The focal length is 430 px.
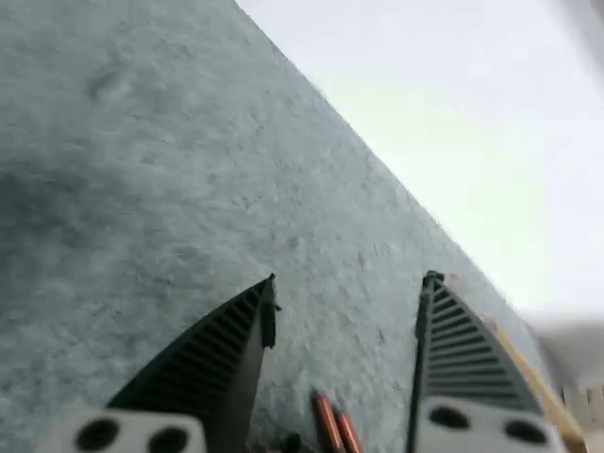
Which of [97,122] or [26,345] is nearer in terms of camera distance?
[26,345]

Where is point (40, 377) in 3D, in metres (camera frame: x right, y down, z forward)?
(-0.095, 0.055, 0.154)

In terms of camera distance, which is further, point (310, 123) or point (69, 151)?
point (310, 123)

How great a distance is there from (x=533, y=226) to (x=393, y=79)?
243mm

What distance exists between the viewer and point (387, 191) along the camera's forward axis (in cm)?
44.6

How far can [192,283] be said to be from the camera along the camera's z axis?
22.0 centimetres

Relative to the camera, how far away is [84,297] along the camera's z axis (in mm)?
178

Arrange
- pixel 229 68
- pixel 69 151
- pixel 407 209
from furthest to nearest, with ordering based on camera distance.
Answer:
1. pixel 407 209
2. pixel 229 68
3. pixel 69 151

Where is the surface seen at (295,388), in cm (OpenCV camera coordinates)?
(-0.4, 9.0, 23.6)

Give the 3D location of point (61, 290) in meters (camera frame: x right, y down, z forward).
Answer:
(-0.098, 0.026, 0.173)

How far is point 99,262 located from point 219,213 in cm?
8.2

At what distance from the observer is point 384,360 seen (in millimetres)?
306

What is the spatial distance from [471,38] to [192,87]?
255 mm

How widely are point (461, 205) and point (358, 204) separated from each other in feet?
0.56

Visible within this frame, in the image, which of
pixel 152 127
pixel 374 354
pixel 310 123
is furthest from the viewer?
pixel 310 123

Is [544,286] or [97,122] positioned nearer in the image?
[97,122]

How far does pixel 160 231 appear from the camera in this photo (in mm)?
221

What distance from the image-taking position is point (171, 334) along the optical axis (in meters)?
0.20

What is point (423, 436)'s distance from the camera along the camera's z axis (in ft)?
0.23

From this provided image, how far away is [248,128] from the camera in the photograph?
0.32 m

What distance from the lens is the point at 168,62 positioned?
0.952 ft

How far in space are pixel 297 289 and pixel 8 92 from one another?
18.6cm

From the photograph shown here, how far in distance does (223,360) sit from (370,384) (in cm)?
21.0
